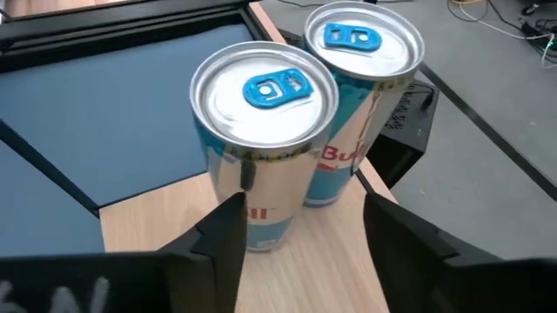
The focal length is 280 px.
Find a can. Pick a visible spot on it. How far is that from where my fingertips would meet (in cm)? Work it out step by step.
Where the fingertips would meet: pixel (309, 205), depth: about 10.9 cm
Can: pixel (264, 91), depth: about 10.5 cm
Ahead = object depth - fingertip depth = 10.5 - 10.9 = -0.4 cm
Right of the fingertips: about -1.7 cm
Down from the fingertips: about -4.3 cm
Distance = sqrt(ahead^2 + right^2 + down^2) = sqrt((-0.4)^2 + (-1.7)^2 + (-4.3)^2) = 4.6 cm
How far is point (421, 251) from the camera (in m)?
0.069
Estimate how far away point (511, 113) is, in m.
1.557
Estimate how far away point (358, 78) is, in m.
0.113
